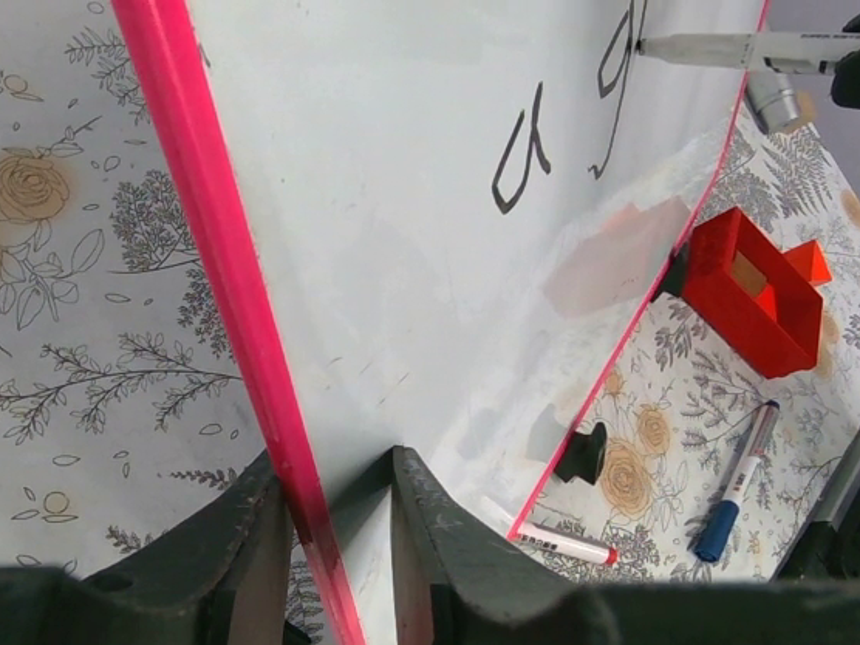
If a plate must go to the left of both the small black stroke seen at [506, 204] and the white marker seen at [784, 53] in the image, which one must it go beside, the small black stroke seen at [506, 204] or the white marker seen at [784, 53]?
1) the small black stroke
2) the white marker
1
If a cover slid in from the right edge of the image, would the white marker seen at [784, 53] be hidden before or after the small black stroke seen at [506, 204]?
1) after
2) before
2
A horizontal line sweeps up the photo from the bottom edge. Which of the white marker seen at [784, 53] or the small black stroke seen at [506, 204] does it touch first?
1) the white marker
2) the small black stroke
2
